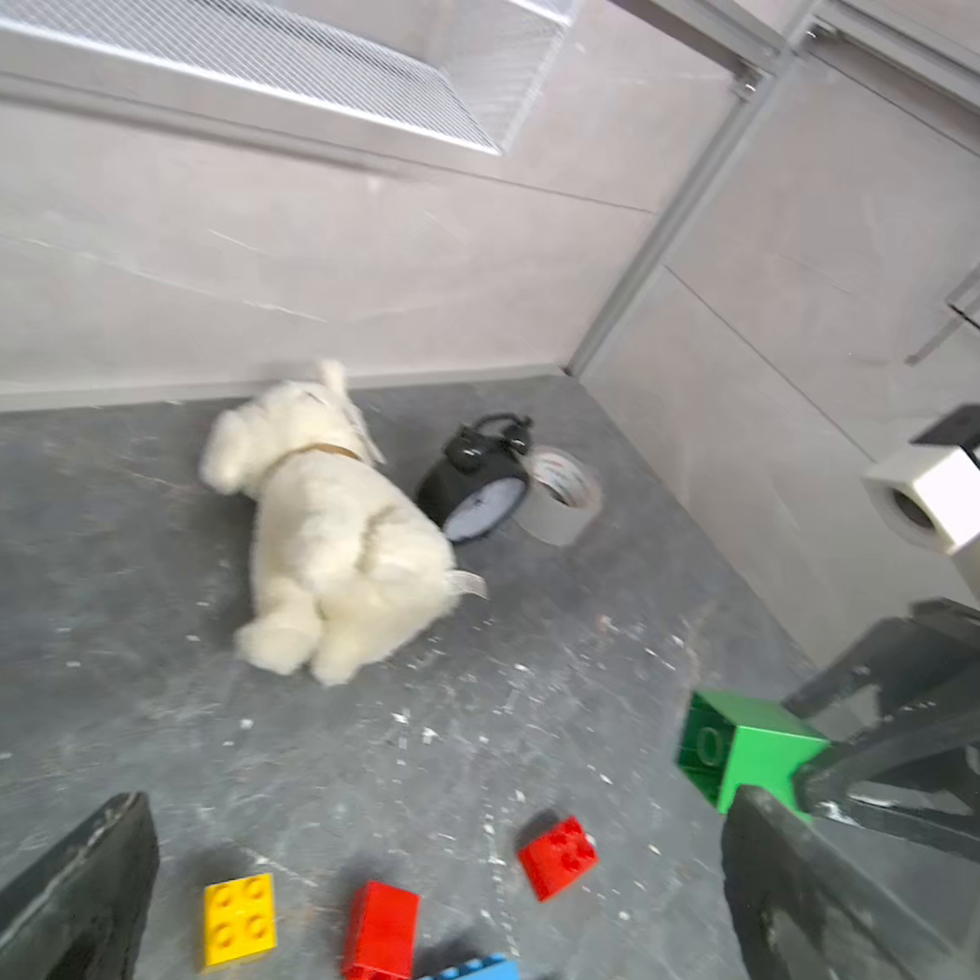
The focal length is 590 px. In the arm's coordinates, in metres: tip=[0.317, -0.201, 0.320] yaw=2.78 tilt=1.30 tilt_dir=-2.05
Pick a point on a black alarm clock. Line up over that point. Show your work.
Black alarm clock: pixel (475, 490)
Where the gripper would land: below the image
Gap right in the image ≈ 0.119 m
Gap up in the image ≈ 0.333 m
Image right, in the arm's axes = (cos(yaw), sin(yaw)) = (cos(2.78), sin(2.78)) = (-0.935, 0.354)
Image up, in the arm's axes = (-sin(yaw), cos(yaw)) = (-0.354, -0.935)
Move = gap right · image right + gap up · image up = 0.119 · (-0.935, 0.354) + 0.333 · (-0.354, -0.935) = (-0.229, -0.269) m
New position = tip + move = (0.317, -0.201) + (-0.229, -0.269) = (0.088, -0.470) m
Distance to move = √((-0.229)² + (-0.269)²) = 0.353 m
Lined up before the move (within 0.02 m)? 0.353 ≥ 0.02, so no
